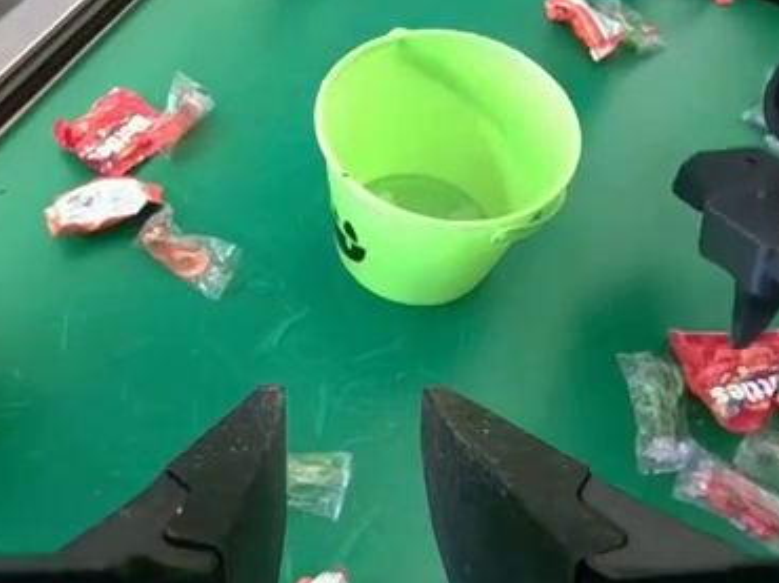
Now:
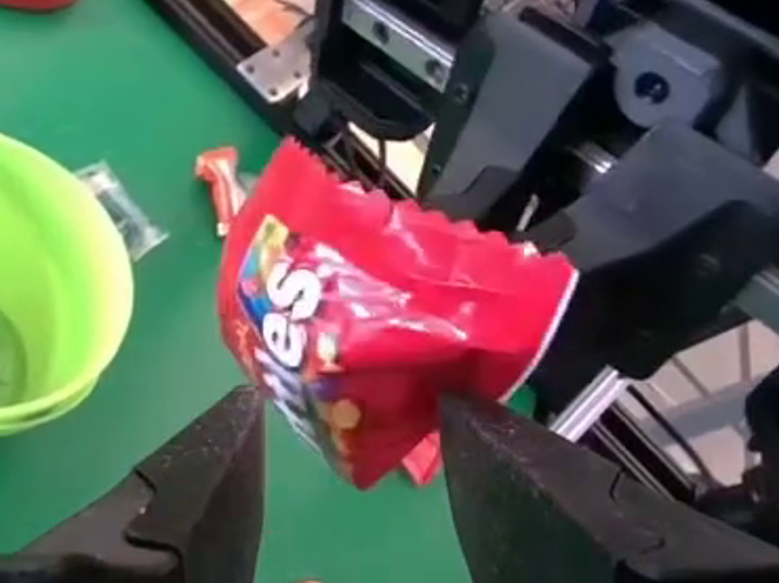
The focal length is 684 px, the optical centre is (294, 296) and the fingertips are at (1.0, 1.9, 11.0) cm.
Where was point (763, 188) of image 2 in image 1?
out of view
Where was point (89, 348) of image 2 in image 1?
[548, 170]
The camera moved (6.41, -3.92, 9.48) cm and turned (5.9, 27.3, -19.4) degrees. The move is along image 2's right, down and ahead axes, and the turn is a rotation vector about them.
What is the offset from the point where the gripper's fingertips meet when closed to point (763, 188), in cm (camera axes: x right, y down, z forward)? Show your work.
Same point in image 1: out of view, so can't triangulate
Depth by eye: about 11.7 cm
Right of the camera = (x - centre x) * depth / focal length = (763 - 294) * 11.7 / 684 = 8.0 cm
Down from the camera = (y - centre y) * depth / focal length = (188 - 296) * 11.7 / 684 = -1.8 cm
From the fingertips = (right, down, depth) - fingertips = (8.0, -1.8, 11.7) - (1.0, 1.9, 11.0) = (7.0, -3.7, 0.7) cm
Would the fingertips close on that exact spot? no
